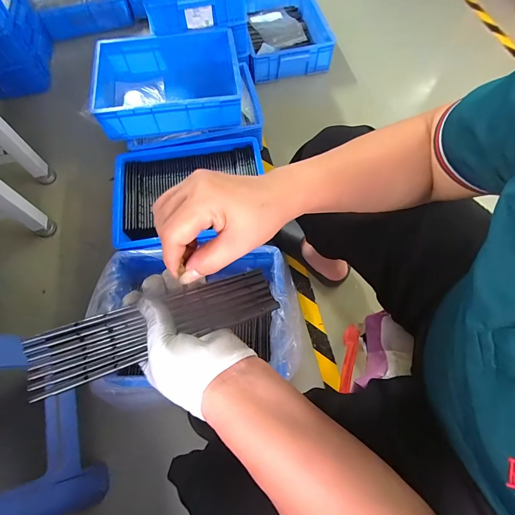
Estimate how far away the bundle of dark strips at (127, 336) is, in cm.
28.8
